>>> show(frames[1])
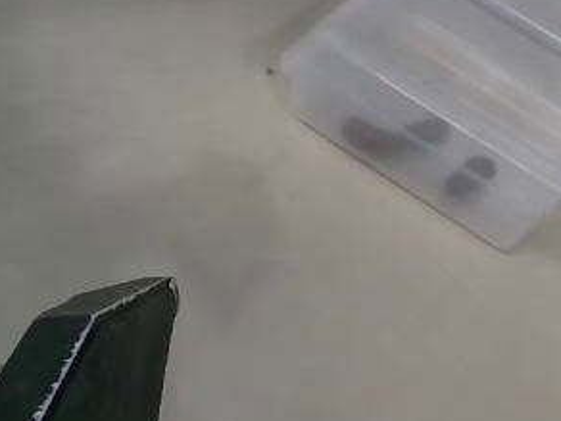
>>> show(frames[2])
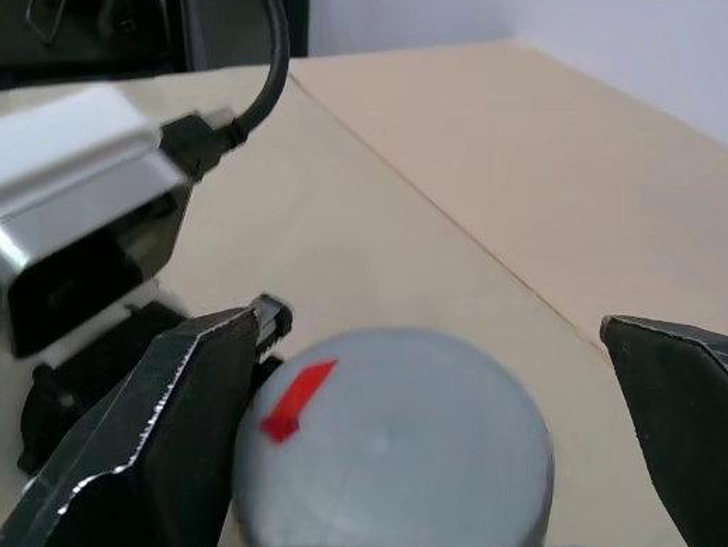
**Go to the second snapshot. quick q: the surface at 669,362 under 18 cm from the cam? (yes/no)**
yes

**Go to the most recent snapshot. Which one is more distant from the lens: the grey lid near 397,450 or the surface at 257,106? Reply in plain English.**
Between the surface at 257,106 and the grey lid near 397,450, the one that lies farther from the camera is the surface at 257,106.

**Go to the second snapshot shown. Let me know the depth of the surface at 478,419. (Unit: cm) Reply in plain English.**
The camera sees the surface at 478,419 at a depth of 8.4 cm.

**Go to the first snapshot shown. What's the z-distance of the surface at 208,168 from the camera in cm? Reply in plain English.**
Along the camera's viewing axis, the surface at 208,168 is 25.1 cm out.

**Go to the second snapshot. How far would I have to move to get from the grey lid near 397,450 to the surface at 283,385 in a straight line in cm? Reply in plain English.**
Straight-line distance, the grey lid near 397,450 to the surface at 283,385: 2.1 cm.

